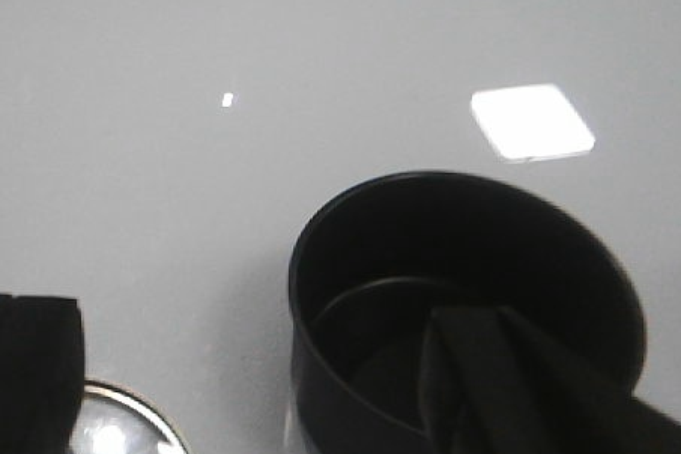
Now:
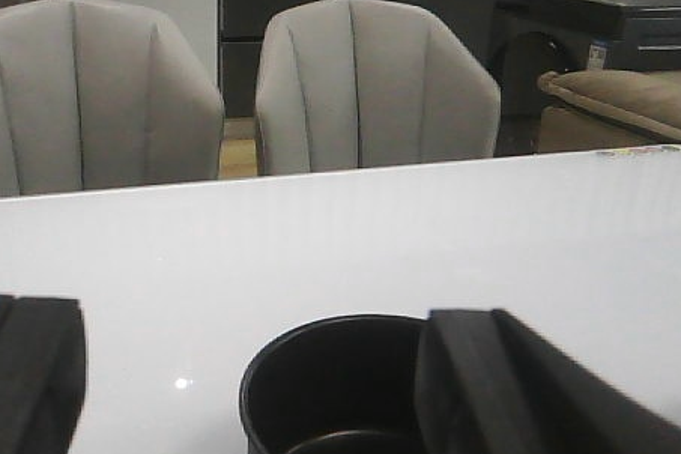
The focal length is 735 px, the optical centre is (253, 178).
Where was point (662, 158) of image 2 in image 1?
out of view
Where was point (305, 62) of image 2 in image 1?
out of view
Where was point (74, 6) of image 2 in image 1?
out of view
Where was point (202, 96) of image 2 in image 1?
out of view
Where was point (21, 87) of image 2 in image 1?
out of view
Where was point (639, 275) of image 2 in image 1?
out of view
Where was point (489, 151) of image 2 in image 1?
out of view
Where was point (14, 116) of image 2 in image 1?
out of view
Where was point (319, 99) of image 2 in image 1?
out of view
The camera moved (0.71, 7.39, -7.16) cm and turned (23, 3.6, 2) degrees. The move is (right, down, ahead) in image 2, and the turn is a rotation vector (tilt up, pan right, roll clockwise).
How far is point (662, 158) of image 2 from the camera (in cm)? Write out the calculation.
Match in image 1: out of view, so can't triangulate
Depth by eye ≈ 103.1 cm
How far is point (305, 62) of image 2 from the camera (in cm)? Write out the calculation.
Match in image 1: out of view, so can't triangulate
Depth by eye ≈ 137.7 cm
